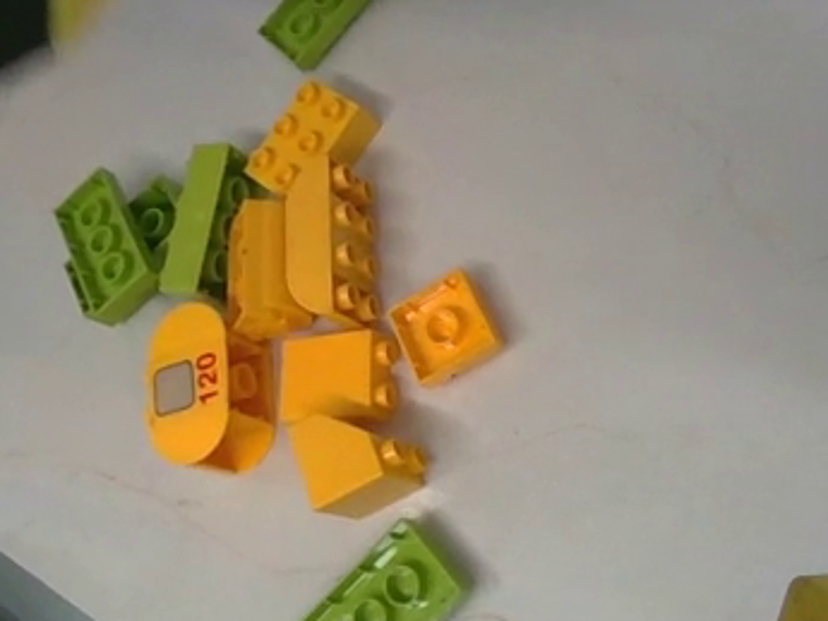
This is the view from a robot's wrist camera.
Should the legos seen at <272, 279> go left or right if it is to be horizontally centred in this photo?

Right.

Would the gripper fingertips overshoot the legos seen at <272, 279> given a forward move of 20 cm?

No.

